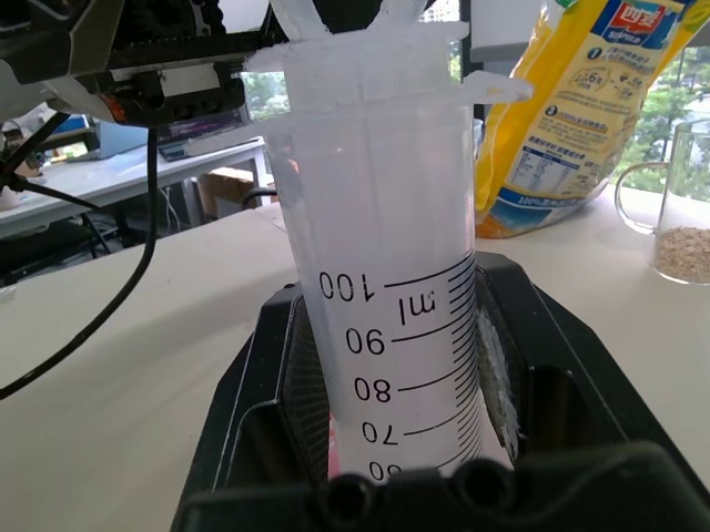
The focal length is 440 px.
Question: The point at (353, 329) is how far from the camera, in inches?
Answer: 2.9 inches.

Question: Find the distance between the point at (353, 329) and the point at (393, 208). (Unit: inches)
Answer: 0.8 inches.

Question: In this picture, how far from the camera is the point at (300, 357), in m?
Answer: 0.071 metres.

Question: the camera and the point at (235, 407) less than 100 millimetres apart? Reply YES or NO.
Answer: YES.

